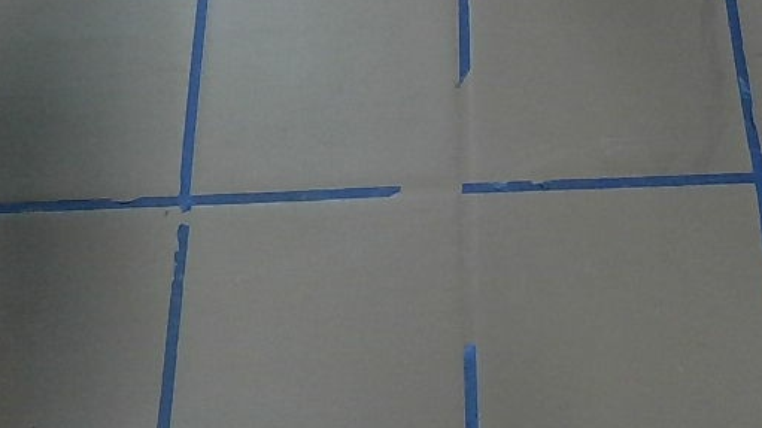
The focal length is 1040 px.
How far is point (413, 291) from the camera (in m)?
0.848
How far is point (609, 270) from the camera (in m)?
0.846
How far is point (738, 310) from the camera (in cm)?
82.4
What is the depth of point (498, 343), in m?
0.826
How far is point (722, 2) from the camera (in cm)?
94.6
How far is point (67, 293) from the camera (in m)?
0.868
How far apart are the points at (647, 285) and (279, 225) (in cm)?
30.9
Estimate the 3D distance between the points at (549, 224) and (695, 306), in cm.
13.5
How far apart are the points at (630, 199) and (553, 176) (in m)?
0.066
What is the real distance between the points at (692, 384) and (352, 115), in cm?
36.7
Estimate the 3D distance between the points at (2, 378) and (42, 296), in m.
0.073
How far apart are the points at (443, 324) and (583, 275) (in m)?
0.121
